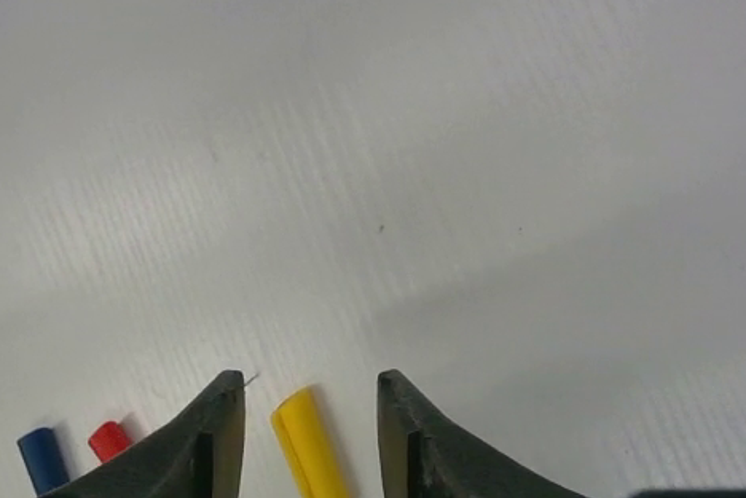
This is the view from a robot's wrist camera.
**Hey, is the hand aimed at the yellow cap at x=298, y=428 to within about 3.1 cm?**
No.

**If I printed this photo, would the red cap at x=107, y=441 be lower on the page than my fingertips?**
Yes.

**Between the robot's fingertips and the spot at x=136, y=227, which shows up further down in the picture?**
The robot's fingertips.

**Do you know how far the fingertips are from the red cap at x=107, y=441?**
10 cm.

